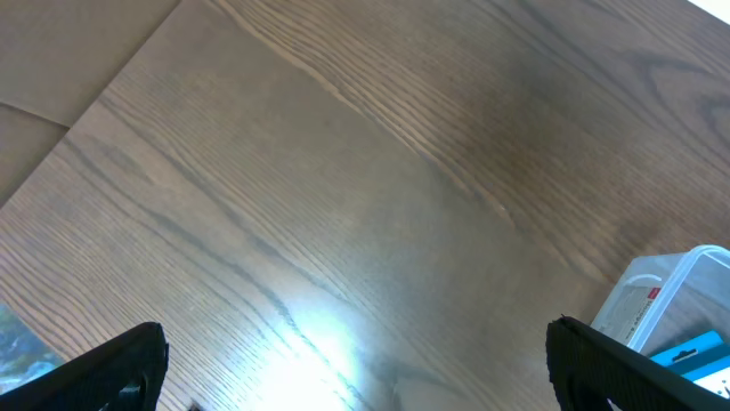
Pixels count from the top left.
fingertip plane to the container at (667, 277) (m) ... 0.19
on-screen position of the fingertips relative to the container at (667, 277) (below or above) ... below
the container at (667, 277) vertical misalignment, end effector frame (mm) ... down by 127
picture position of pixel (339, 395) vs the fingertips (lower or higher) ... lower
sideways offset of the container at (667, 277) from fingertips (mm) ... right by 264
